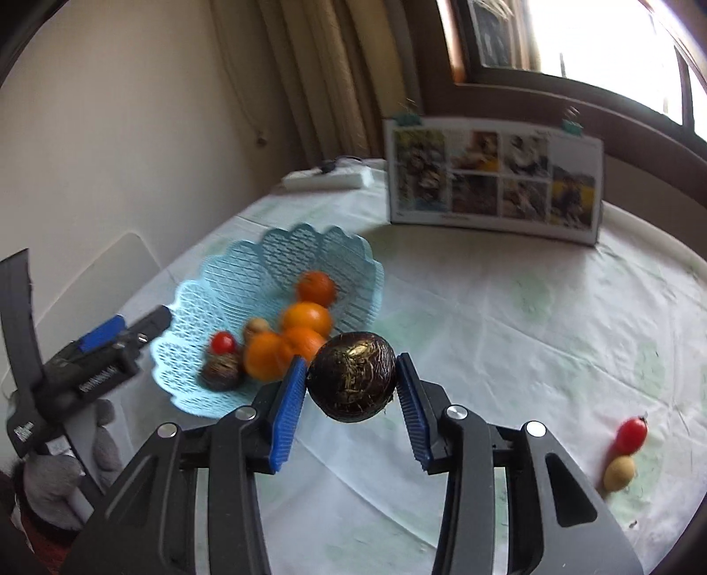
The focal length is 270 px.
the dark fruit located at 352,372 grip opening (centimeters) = 3.7
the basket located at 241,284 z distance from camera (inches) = 11.4
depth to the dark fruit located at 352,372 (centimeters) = 10.2
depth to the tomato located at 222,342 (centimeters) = 22.6
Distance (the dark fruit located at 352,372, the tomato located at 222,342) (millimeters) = 173
